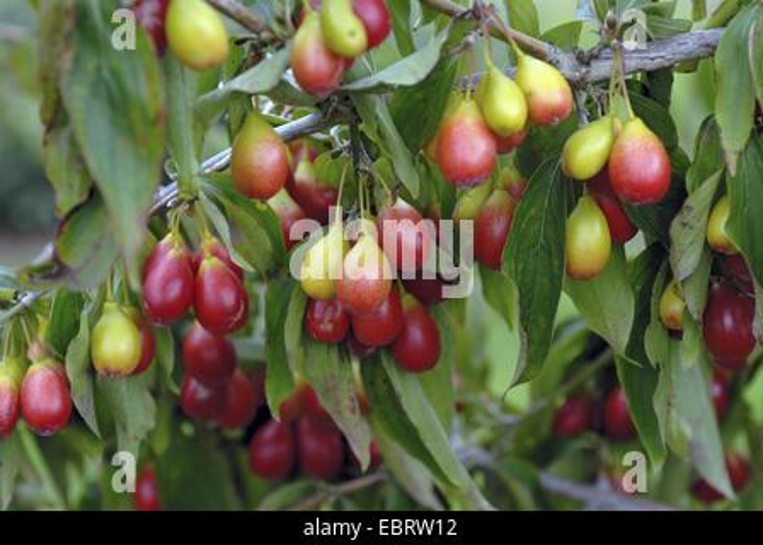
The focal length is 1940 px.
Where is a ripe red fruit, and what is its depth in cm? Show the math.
Pixel: (167, 281)
Opposite edges: (164, 324), (171, 234)
Span in pixels = sqrt((171 - 164)^2 + (324 - 234)^2) = 90 px
Actual span ≈ 2.1 cm
Depth = focal length * actual span / span in pixels = 1940 * 2.1 / 90 = 45.3 cm
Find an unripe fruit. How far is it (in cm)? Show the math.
Pixel: (465, 145)
Opposite edges: (464, 99), (467, 186)
Span in pixels = sqrt((467 - 464)^2 + (186 - 99)^2) = 87 px
Actual span ≈ 1.8 cm
Depth = focal length * actual span / span in pixels = 1940 * 1.8 / 87 = 40.1 cm
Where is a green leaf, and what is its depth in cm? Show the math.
Pixel: (537, 264)
Opposite edges: (527, 380), (545, 162)
Span in pixels = sqrt((545 - 527)^2 + (380 - 162)^2) = 219 px
Actual span ≈ 5.0 cm
Depth = focal length * actual span / span in pixels = 1940 * 5.0 / 219 = 44.3 cm
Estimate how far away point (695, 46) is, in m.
0.433
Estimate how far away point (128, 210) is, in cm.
36.0
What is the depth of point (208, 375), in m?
0.533
